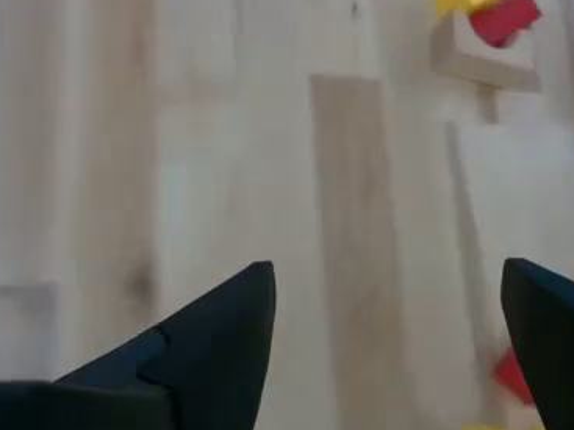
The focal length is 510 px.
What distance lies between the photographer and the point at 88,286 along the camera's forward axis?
0.253 m

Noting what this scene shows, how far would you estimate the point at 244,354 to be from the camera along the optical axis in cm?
8.5

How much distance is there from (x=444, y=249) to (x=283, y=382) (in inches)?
4.85

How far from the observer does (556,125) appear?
344 millimetres

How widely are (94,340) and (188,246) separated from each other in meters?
0.061

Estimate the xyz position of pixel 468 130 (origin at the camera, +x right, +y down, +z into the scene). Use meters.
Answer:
(0.121, -0.056, 0.324)

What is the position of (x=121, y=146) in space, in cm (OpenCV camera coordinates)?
(-8.4, -3.5, 26.8)

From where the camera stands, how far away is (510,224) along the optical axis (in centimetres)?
31.9

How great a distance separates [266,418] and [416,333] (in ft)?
0.313

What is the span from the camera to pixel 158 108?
27.6 centimetres

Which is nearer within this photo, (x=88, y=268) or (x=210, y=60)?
(x=88, y=268)

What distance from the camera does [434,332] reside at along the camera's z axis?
292mm

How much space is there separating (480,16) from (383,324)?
0.208 m

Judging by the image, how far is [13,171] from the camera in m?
0.254

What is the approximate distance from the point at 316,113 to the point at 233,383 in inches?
9.29

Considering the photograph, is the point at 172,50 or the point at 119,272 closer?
the point at 119,272

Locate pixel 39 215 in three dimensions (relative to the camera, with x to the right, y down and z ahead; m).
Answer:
(-0.116, 0.000, 0.253)

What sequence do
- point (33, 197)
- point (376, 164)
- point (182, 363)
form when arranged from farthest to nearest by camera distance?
point (376, 164) → point (33, 197) → point (182, 363)

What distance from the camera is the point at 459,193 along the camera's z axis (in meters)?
0.313

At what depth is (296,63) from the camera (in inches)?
11.87

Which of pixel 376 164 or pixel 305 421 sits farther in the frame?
pixel 376 164

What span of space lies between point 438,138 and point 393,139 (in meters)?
0.033

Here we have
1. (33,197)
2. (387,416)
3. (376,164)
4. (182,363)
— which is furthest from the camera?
(376,164)
